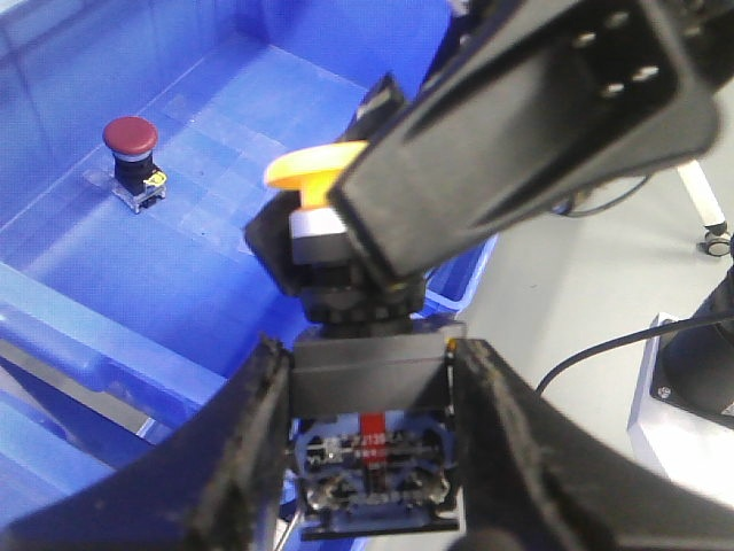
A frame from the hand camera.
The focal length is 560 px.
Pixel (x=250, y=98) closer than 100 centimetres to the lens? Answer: Yes.
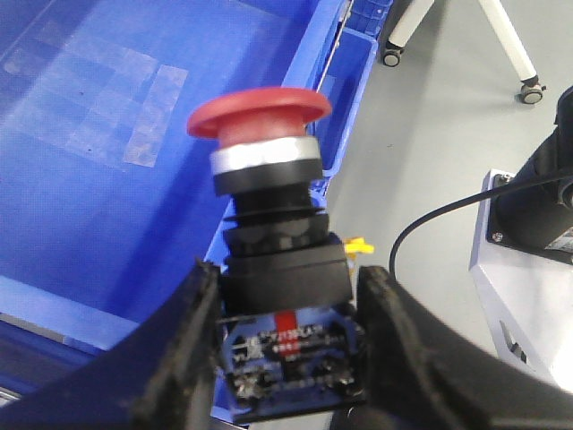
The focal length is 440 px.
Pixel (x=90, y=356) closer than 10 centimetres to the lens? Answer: No.
